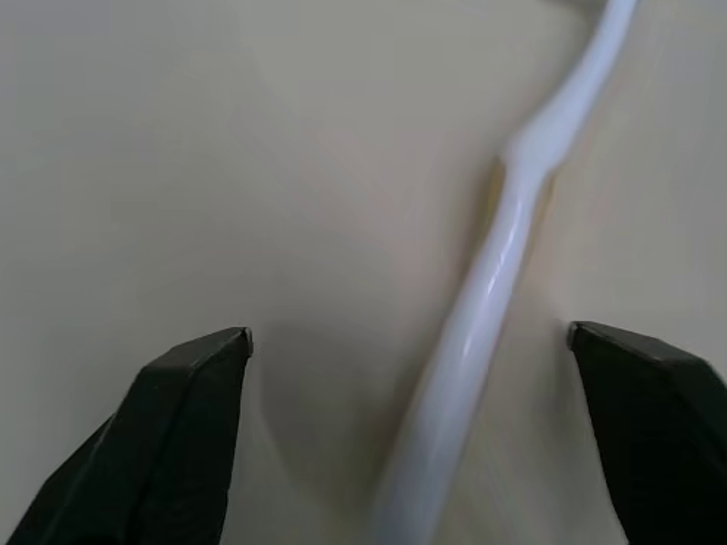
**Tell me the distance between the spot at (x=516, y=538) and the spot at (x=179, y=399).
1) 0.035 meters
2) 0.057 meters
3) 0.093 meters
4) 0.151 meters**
2

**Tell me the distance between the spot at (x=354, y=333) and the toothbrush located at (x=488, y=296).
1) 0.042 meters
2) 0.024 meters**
2

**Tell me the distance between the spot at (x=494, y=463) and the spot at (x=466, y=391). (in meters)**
0.013 meters.

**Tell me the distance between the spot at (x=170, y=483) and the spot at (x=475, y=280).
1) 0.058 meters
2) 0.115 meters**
1

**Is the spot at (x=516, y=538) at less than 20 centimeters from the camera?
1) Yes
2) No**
1

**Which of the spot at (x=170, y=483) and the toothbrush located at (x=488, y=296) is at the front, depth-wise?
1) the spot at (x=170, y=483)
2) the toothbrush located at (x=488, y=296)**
1

